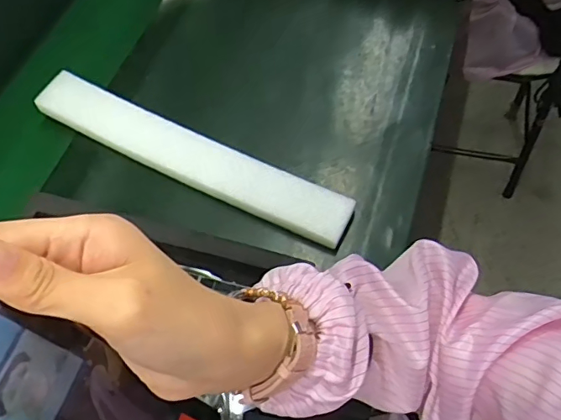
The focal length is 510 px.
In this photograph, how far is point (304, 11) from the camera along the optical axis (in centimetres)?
71.6

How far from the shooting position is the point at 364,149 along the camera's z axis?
590mm

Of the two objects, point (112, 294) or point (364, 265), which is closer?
point (112, 294)

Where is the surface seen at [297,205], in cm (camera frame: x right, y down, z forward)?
(1.8, -0.5, 53.0)

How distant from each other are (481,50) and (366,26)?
1.289ft

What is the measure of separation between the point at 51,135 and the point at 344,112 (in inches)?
13.71

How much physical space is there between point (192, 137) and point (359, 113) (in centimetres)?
19.5

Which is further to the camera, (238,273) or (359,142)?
(359,142)

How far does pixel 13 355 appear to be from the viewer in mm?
186

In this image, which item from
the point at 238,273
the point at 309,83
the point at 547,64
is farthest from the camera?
the point at 547,64

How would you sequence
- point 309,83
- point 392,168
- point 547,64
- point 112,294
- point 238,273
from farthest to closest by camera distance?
point 547,64 > point 309,83 > point 392,168 > point 238,273 > point 112,294

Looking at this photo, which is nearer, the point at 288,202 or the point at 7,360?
the point at 7,360

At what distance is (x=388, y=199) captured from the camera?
553 millimetres

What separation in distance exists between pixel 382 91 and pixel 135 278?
49.2 centimetres

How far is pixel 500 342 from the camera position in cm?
29.9

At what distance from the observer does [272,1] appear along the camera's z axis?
722 mm

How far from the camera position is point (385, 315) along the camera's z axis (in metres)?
0.311

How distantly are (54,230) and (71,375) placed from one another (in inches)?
2.41

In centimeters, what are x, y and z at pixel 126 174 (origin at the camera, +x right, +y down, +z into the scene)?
(-17.3, -4.0, 57.6)

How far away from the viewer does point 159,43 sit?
0.670 meters

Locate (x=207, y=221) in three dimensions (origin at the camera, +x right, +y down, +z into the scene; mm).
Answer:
(-81, 12, 566)

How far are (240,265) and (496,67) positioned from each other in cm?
80.3

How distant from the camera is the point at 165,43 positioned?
2.200ft
